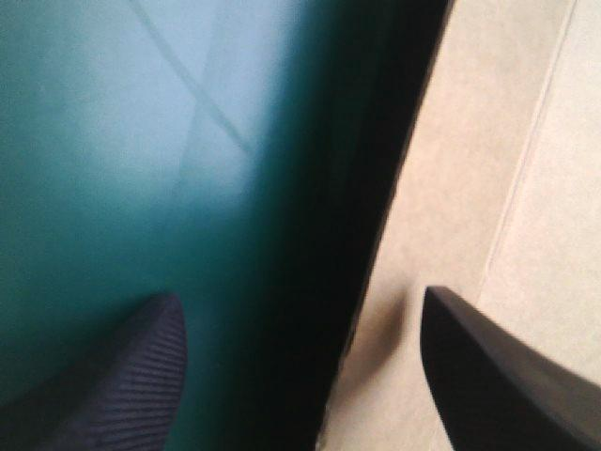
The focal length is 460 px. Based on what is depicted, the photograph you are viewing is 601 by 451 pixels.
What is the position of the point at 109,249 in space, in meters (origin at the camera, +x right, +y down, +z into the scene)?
(-0.045, 0.012, 0.113)

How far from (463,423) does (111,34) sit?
0.111 metres

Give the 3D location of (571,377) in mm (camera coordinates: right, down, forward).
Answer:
(45, 29, 77)

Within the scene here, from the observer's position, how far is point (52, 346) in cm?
11.2

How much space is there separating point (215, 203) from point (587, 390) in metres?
0.090

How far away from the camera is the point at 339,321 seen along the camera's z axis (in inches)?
6.29

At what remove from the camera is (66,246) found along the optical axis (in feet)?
0.355

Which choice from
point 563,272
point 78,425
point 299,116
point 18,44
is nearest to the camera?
point 78,425

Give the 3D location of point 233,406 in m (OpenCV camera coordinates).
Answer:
(-0.020, 0.063, 0.145)

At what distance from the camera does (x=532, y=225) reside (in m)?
0.207

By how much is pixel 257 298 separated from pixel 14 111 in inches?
3.12

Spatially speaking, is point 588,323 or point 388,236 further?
point 588,323

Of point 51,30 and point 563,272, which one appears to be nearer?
point 51,30

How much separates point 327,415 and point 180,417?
0.046 meters

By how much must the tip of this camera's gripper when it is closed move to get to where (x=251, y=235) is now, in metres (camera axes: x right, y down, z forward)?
(-0.015, -0.022, 0.013)

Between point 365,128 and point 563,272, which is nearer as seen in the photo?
point 365,128

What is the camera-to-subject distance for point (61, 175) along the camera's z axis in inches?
4.11

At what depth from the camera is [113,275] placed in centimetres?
11.6

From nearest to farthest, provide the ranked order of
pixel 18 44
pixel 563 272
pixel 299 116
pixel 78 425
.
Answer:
pixel 78 425 → pixel 18 44 → pixel 299 116 → pixel 563 272

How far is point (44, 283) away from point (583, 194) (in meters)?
0.223

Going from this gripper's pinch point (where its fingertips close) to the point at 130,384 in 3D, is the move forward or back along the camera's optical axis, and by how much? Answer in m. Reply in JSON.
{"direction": "back", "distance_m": 0.033}

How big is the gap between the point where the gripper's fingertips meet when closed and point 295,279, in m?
0.027

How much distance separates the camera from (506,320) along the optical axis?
8.39 inches

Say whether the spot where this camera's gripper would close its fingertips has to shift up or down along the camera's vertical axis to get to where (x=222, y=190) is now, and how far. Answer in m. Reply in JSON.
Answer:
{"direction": "up", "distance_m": 0.035}

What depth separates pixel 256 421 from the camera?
0.151m

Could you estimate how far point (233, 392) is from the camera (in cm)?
14.3

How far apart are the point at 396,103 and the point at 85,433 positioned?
4.79 inches
